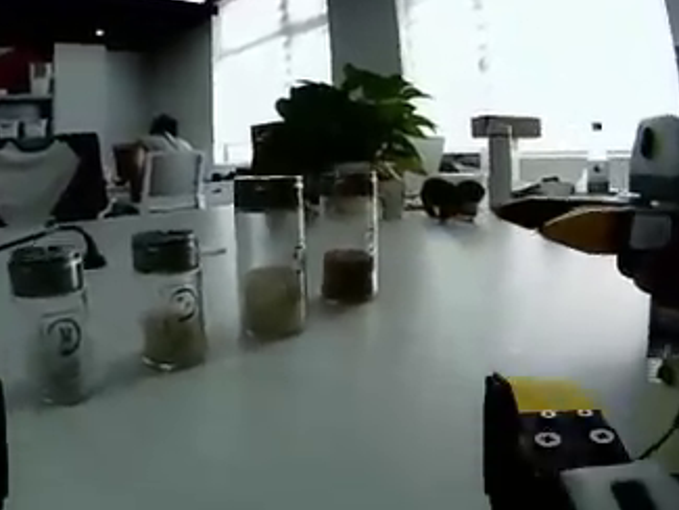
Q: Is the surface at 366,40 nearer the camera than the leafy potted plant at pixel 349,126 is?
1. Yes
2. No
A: 2
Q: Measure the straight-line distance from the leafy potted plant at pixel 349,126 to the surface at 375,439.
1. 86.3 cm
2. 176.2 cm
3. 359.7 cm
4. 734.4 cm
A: 1
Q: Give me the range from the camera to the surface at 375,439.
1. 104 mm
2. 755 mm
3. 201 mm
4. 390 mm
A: 3
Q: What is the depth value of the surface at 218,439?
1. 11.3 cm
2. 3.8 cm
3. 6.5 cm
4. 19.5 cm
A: 4
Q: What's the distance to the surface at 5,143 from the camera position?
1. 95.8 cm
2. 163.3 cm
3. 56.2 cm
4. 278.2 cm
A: 1
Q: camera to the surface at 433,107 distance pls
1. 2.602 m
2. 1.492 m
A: 1
